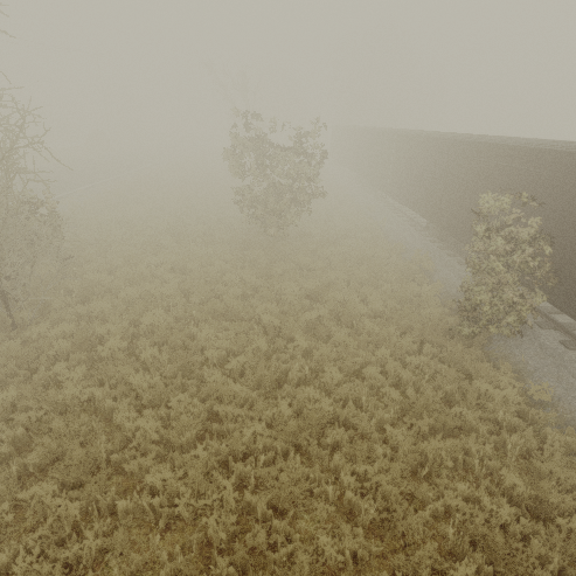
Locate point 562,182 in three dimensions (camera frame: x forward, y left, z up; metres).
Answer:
(9.02, -7.03, 2.70)

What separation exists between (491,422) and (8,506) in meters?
8.30

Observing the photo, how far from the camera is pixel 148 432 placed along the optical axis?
6.82 metres

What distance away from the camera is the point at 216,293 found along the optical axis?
12409 millimetres

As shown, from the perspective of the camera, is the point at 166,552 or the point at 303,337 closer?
the point at 166,552

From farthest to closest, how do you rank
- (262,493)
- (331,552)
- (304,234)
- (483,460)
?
(304,234) → (483,460) → (262,493) → (331,552)

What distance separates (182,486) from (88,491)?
4.40 ft

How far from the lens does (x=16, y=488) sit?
6.10 m

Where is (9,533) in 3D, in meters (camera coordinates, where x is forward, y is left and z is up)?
(5.59, 3.86, -3.42)

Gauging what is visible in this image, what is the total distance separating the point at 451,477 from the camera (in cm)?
652

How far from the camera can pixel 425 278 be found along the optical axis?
14.1m

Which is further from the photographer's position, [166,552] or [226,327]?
[226,327]

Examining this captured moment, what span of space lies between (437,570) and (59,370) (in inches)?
313

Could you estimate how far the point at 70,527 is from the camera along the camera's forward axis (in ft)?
17.8

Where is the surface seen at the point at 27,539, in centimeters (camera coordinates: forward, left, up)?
(524, 340, -329)

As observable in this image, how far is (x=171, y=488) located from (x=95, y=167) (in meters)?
34.1

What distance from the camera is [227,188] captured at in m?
28.3

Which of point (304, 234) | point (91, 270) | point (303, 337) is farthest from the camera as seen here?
point (304, 234)

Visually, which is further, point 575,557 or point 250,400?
point 250,400

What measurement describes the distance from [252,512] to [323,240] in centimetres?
1400

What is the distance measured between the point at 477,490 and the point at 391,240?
14.4m

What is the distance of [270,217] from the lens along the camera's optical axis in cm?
1662
